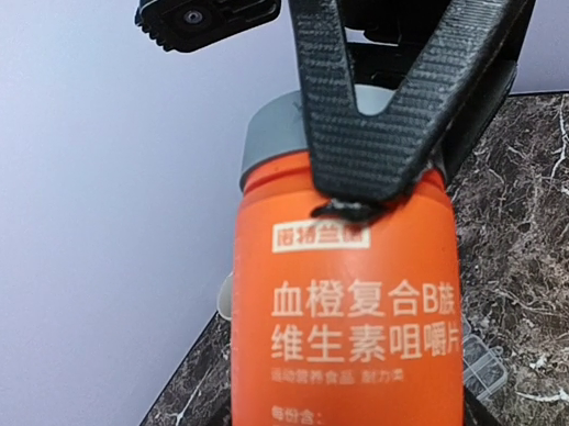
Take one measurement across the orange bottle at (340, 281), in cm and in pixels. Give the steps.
Actual size ≈ 5.0 cm
Opposite edges: (234, 281), (458, 281)
Apparent size = 458 − 234 = 224 px
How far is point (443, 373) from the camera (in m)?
0.07
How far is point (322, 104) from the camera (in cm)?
7.4
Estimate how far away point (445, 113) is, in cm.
6.7
